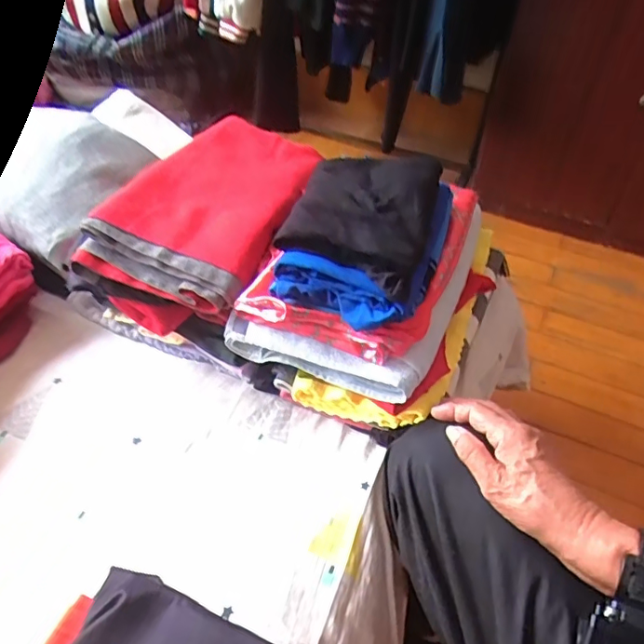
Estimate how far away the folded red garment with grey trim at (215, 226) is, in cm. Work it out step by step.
Endpoints: (247, 122), (150, 294)
Physical size ≈ 24.7 cm
Apparent size = √((247 − 150)² + (294 − 122)²) = 197 px
Focal length ≈ 540 px
Depth = focal length × physical size ÷ apparent size = 540 × 24.7 ÷ 197 = 67.7 cm
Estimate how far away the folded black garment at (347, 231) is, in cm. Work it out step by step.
Endpoints: (438, 160), (381, 287)
Physical size ≈ 14.6 cm
Apparent size = √((438 − 381)² + (287 − 160)²) = 139 px
Depth = focal length × physical size ÷ apparent size = 540 × 14.6 ÷ 139 = 56.7 cm
